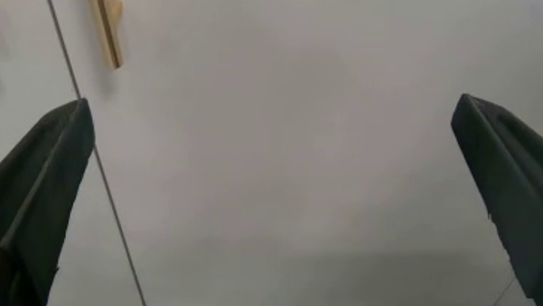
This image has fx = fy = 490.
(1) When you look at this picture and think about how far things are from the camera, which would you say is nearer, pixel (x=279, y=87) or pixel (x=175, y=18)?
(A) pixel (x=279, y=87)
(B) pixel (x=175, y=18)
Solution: B
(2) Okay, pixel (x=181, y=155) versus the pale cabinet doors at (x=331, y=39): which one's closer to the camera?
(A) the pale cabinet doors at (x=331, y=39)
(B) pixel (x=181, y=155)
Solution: A
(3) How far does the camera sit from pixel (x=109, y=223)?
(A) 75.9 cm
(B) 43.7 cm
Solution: B
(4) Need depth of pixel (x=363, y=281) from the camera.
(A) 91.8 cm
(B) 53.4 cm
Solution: B
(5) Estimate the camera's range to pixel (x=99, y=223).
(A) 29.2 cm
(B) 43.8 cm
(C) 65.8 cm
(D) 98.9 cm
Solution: B
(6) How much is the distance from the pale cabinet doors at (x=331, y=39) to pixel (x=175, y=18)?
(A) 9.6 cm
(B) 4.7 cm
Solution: A
